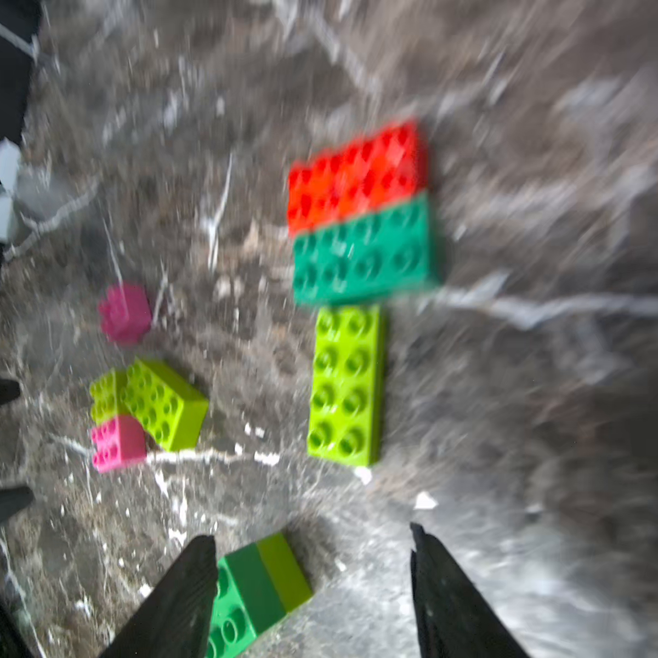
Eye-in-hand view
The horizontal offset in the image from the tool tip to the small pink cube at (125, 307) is 5.4 inches to the left.
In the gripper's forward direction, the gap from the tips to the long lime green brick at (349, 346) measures 3.3 inches.
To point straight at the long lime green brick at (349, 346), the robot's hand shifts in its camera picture up.
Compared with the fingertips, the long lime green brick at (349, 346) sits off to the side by 0.6 inches to the right.
